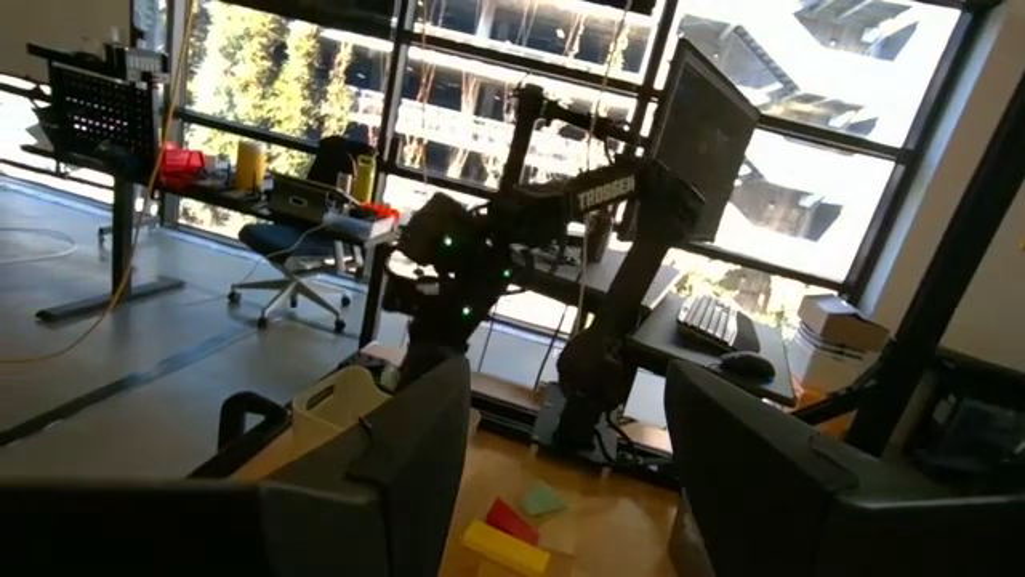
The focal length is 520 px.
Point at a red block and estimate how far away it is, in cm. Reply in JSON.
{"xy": [503, 518], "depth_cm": 58.9}
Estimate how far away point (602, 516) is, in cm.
65.4
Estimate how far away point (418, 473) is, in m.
0.07
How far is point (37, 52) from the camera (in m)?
2.01
